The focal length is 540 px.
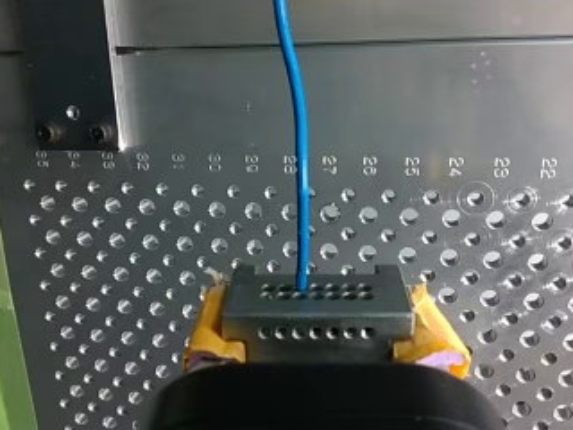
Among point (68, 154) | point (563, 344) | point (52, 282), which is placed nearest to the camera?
point (563, 344)

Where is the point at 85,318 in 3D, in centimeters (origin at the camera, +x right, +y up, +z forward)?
(-12.0, -6.1, 32.5)

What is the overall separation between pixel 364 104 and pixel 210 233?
4.15 inches

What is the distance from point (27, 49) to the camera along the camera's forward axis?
0.938ft

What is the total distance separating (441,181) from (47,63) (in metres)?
0.21

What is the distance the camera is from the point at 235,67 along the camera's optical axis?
26.4cm

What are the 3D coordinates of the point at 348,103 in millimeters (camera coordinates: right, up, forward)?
(29, 53, 255)

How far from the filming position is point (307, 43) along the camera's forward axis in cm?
25.3

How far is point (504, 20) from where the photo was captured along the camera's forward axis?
230mm

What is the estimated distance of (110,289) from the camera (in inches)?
12.53

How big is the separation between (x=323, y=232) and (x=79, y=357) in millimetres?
175

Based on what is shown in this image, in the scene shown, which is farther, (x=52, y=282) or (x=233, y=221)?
(x=52, y=282)

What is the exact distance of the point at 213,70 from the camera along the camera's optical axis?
267mm

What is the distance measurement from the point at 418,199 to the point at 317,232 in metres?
0.05

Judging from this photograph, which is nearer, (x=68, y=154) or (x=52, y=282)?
(x=68, y=154)

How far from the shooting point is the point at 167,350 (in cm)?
31.6

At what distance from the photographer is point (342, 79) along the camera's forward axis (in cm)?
25.3
